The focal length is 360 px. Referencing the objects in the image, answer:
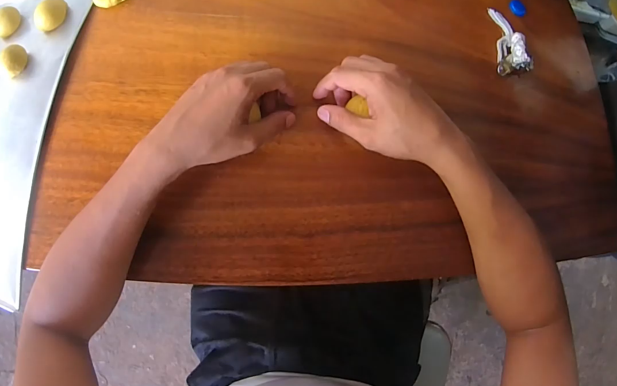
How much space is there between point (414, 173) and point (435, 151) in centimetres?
7.0

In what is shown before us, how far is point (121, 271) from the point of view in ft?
0.967

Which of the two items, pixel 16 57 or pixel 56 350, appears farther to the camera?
pixel 16 57

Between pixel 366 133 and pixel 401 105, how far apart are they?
1.64 inches

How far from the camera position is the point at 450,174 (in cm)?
30.6

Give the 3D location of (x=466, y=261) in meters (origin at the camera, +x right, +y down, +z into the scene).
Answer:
(0.174, 0.074, 0.355)

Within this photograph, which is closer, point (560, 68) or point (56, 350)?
point (56, 350)

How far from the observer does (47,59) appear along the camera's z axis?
33.7 centimetres

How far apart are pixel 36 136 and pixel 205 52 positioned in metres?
0.229

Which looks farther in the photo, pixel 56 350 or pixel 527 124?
pixel 527 124

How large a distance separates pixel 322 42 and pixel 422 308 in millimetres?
450

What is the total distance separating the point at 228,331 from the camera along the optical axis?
531mm

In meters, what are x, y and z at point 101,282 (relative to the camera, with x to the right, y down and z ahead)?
(-0.186, 0.081, 0.273)

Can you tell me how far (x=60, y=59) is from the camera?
33.9 cm

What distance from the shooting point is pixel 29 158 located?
319 millimetres

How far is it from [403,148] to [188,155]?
0.186 meters

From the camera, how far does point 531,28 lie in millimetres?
416

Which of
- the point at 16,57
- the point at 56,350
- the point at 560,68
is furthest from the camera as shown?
the point at 560,68

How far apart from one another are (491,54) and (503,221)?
23.8 centimetres

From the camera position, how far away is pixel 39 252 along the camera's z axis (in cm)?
31.0

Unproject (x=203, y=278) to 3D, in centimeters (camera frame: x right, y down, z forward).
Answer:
(-10.2, 8.4, 33.0)

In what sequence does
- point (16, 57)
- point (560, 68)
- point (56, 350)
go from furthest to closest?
point (560, 68) → point (16, 57) → point (56, 350)

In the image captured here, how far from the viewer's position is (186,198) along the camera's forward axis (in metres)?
0.342
